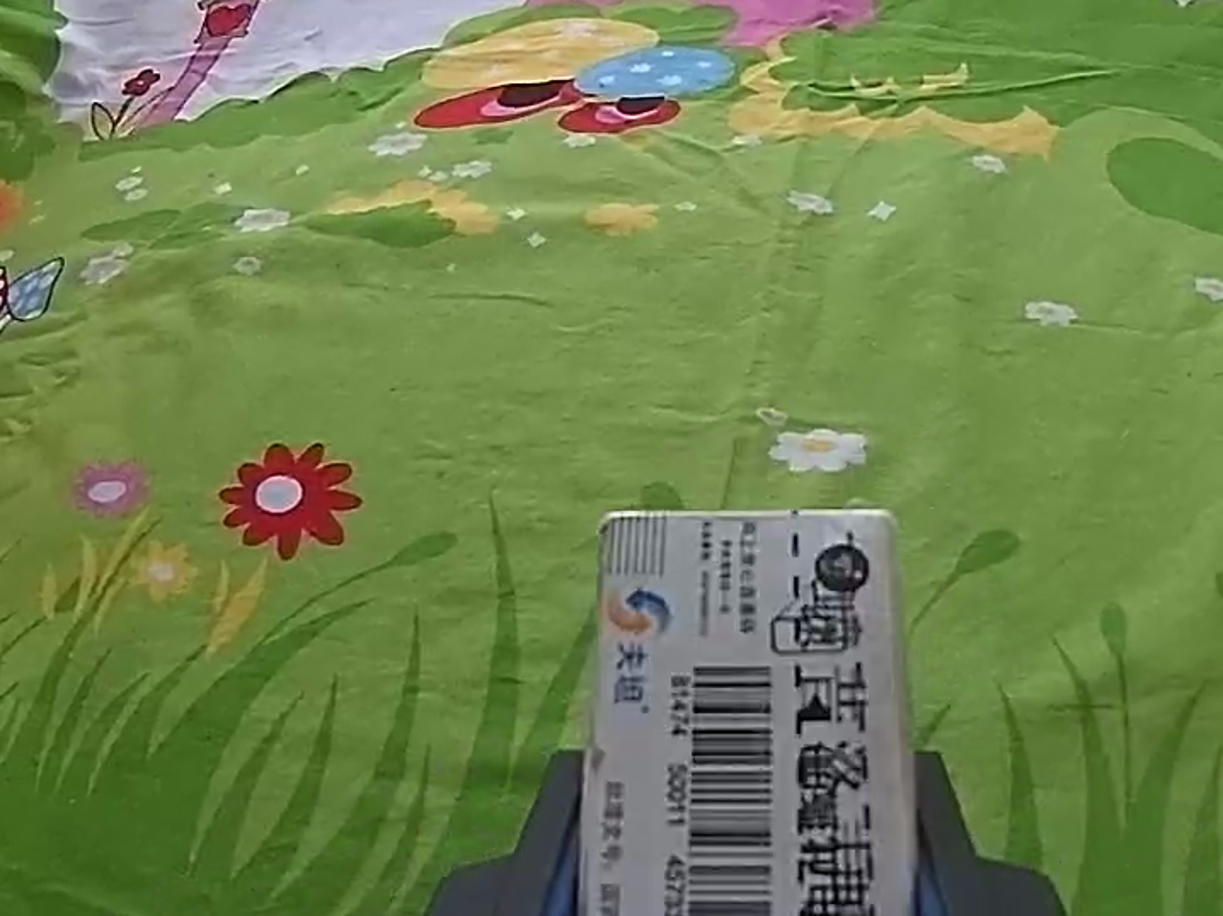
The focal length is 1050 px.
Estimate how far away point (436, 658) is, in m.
0.206
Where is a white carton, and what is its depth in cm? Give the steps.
Location: (746, 860)
Endpoints: (583, 858), (917, 858)
Size in the image = 917 - 583 = 334 px
Actual size ~ 3.2 cm
Distance from the camera = focal length * actual size / size in the image = 1050 * 3.2 / 334 = 10.1 cm
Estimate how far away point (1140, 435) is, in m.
0.231
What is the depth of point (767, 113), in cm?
32.4
